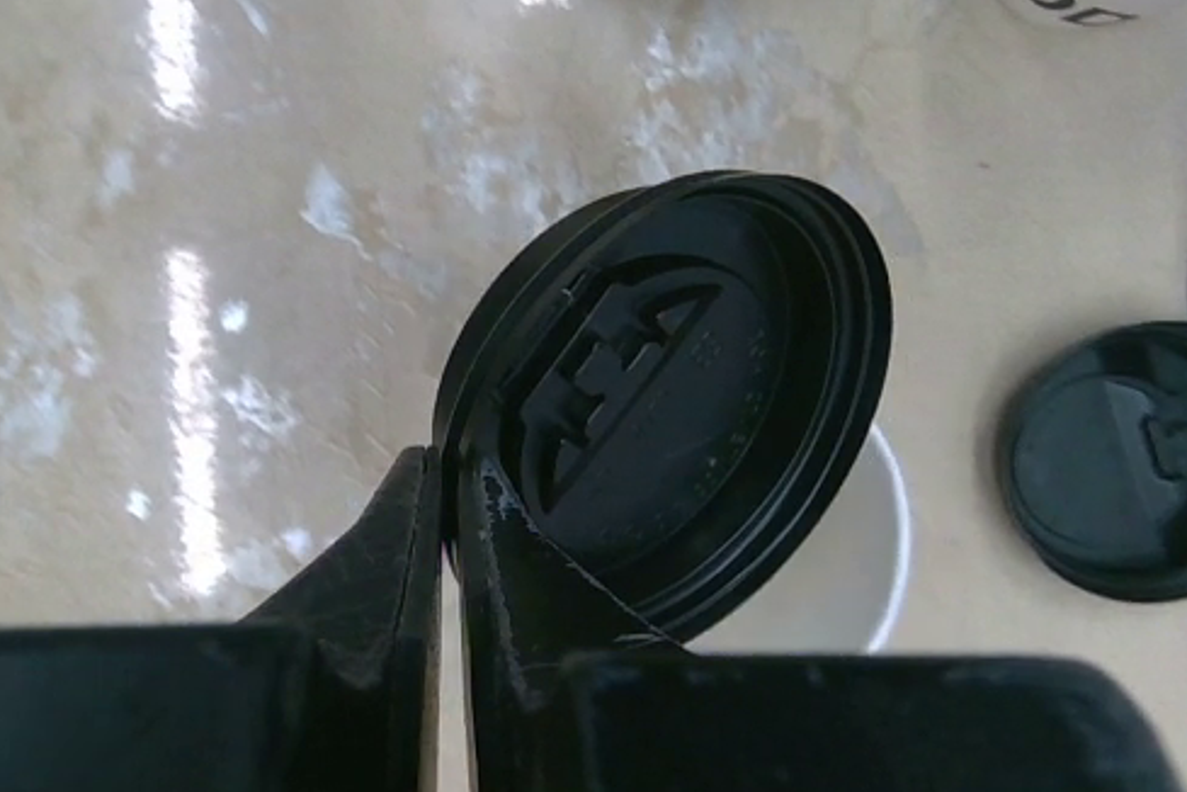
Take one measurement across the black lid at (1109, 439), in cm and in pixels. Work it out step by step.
Real size: about 8.6 cm
Edges: (1109, 334), (1109, 594)
Size in pixels = 594 - 334 = 260 px
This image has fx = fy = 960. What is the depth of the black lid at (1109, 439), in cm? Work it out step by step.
Depth = focal length * real size / size in pixels = 960 * 8.6 / 260 = 31.8 cm
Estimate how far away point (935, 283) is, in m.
0.319
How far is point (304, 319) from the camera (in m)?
0.315
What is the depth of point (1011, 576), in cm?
32.5
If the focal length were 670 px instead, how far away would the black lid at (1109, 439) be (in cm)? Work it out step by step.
Depth = focal length * real size / size in pixels = 670 * 8.6 / 260 = 22.2 cm
